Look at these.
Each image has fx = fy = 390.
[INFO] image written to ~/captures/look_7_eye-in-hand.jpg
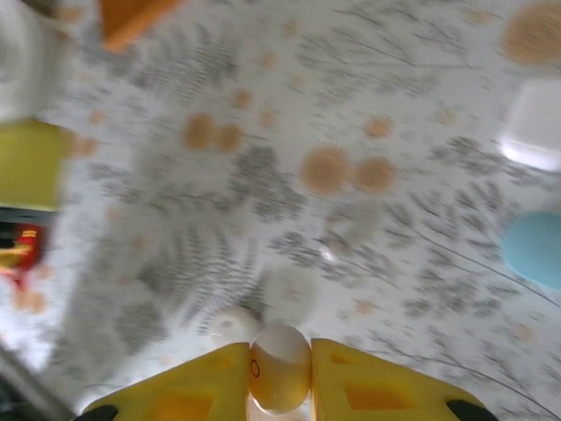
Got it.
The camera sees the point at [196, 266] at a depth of 362 mm.
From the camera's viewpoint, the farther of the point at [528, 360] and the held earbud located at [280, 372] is the point at [528, 360].
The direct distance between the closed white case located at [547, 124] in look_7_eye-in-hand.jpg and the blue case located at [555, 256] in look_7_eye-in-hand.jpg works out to 78 mm.
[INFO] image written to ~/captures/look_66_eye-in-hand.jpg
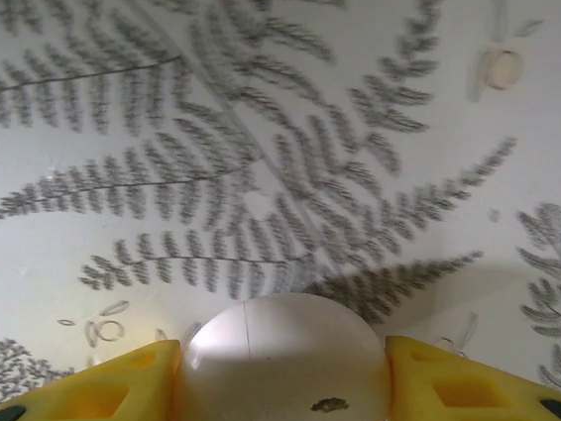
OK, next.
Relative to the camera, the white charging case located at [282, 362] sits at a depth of 76 mm.
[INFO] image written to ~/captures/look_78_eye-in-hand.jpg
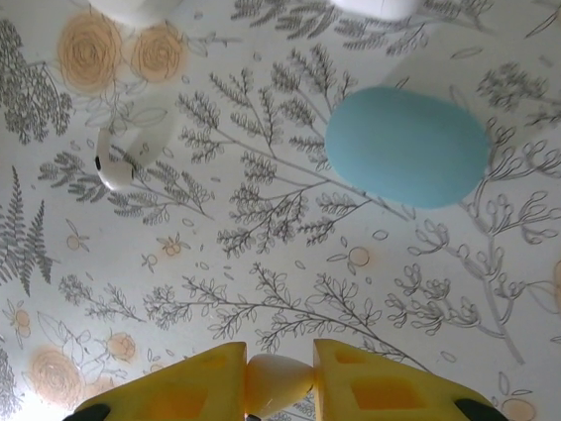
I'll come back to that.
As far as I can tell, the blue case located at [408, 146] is 140 mm from the camera.
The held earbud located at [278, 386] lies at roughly 89 mm from the camera.
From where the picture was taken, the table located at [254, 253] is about 190 mm away.
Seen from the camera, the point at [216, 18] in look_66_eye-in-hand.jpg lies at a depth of 69 mm.
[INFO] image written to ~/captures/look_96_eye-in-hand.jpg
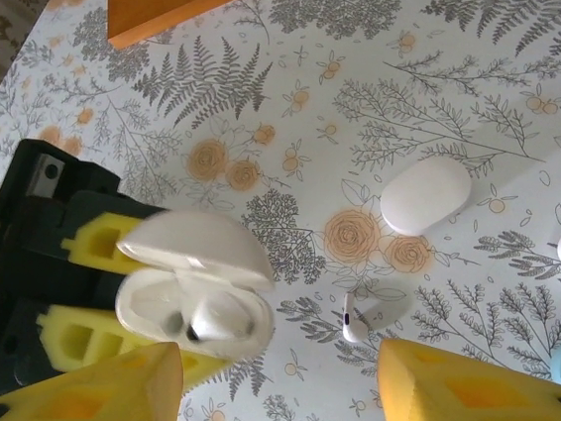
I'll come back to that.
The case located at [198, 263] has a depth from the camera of 108 mm.
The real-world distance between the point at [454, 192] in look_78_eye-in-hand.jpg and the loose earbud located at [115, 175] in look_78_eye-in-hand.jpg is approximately 156 mm.
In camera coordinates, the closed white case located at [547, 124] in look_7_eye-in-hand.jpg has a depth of 228 mm.
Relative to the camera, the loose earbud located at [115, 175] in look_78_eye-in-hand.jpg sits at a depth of 193 mm.
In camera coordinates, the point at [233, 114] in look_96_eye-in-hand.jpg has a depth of 351 mm.
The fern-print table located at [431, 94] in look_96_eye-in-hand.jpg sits 292 mm from the camera.
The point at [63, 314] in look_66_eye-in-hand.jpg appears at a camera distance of 88 mm.
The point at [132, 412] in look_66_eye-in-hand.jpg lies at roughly 62 mm from the camera.
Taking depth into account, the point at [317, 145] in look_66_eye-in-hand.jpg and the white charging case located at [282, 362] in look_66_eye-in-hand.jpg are 44 mm apart.
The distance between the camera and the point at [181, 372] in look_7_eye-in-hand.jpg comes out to 74 mm.
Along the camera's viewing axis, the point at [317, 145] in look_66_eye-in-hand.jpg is 81 mm out.
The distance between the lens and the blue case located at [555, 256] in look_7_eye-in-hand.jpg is 210 mm.
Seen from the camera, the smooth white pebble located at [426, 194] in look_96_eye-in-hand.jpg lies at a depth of 248 mm.
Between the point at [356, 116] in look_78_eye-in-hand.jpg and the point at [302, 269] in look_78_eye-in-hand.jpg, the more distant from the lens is the point at [302, 269] in look_78_eye-in-hand.jpg.
